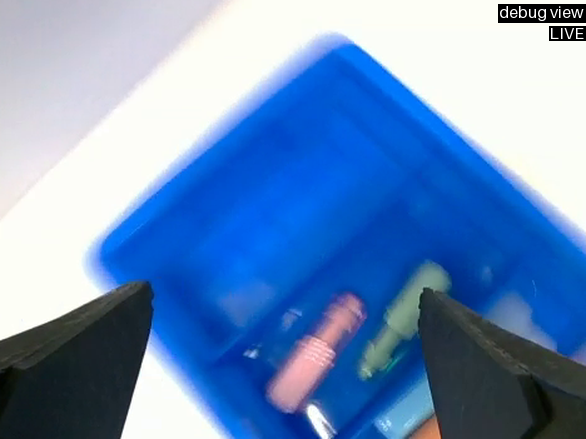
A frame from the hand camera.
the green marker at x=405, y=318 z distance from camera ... 31.4 cm
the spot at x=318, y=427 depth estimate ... 31.5 cm
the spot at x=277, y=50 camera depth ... 40.8 cm
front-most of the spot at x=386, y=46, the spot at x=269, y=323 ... the spot at x=269, y=323
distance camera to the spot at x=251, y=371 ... 32.1 cm
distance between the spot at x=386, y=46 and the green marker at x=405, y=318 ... 21.8 cm
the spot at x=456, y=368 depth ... 10.9 cm
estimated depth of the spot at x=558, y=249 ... 25.2 cm
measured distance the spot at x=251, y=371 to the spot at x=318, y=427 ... 5.8 cm
